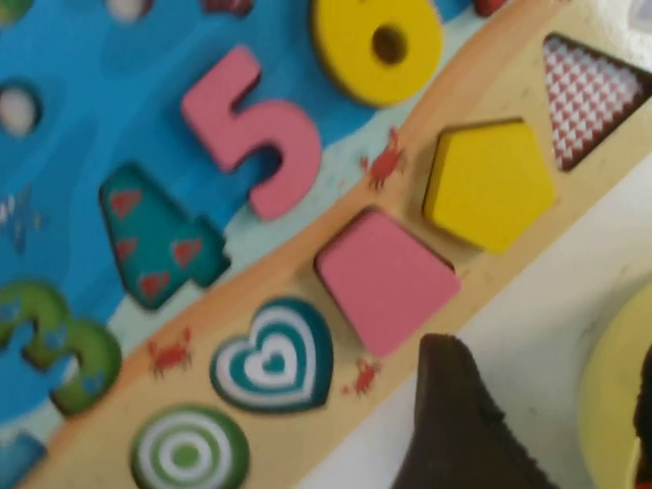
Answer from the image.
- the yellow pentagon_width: 3.5 centimeters
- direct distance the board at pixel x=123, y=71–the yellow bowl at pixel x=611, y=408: 15.6 centimeters
